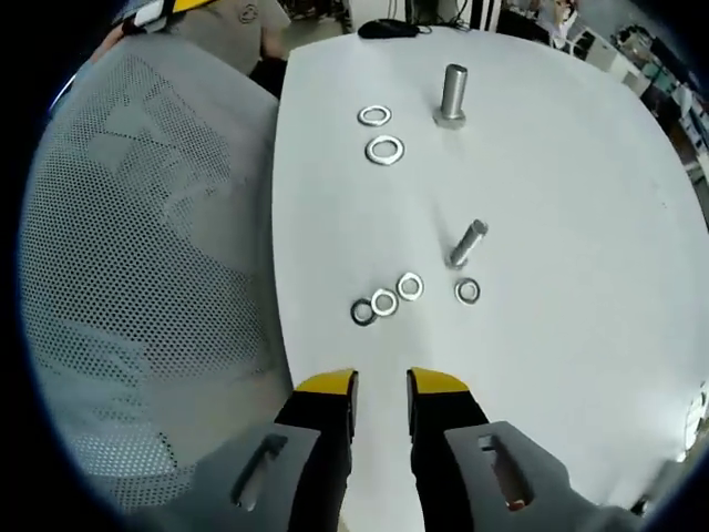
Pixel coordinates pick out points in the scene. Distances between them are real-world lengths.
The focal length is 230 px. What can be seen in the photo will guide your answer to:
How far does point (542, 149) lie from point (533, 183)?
0.061 metres

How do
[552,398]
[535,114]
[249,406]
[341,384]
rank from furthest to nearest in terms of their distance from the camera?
[535,114], [249,406], [552,398], [341,384]

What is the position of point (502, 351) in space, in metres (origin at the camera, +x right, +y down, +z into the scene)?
(0.097, 0.063, 0.145)

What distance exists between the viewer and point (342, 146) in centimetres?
20.4

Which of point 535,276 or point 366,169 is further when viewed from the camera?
point 366,169

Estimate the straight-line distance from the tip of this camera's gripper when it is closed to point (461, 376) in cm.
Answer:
6.0

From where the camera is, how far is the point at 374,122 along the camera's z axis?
0.676 ft

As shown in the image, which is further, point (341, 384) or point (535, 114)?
point (535, 114)

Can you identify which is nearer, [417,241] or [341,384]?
[341,384]

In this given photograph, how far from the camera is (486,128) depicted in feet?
0.633

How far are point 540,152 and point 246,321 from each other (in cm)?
33.8

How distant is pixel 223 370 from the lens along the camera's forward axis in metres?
0.154

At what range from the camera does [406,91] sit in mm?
218

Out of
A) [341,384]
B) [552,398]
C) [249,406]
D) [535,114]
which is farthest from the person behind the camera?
[535,114]

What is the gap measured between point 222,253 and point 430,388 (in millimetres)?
195

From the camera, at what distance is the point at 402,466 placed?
13.1cm

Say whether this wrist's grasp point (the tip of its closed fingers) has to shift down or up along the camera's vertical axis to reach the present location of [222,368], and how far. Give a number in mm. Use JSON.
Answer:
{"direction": "down", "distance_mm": 30}

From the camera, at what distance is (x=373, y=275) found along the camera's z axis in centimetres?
17.0

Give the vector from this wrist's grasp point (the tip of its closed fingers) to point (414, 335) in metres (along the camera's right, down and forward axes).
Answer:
(0.019, -0.007, 0.029)

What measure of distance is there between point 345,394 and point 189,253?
165 millimetres

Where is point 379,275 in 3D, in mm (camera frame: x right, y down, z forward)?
(6, 6, 170)

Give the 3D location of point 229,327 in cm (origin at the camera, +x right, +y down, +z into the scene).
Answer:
(-12.0, 5.2, 16.9)

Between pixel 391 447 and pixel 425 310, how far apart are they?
10.9cm

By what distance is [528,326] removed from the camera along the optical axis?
0.146 metres

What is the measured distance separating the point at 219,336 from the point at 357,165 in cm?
19.0

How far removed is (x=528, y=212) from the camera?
0.167m

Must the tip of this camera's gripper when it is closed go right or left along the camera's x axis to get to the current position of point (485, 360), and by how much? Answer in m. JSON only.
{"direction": "right", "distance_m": 0.072}
